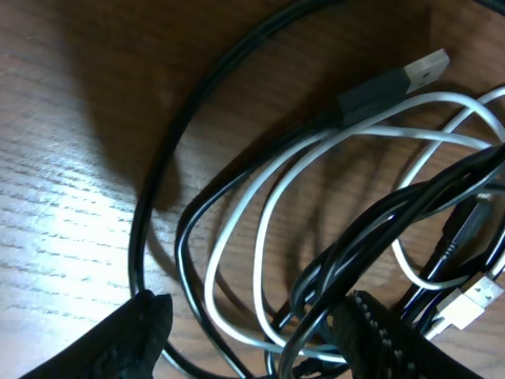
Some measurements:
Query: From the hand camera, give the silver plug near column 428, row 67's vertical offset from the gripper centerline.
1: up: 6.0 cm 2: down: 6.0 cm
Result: 1
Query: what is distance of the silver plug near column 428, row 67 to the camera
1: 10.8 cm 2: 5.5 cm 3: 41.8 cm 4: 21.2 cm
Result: 1
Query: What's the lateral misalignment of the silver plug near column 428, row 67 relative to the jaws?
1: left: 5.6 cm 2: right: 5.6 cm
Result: 2
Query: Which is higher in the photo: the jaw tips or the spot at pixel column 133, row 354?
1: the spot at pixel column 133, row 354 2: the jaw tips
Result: 2
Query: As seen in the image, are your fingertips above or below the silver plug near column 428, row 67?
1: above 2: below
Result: 2
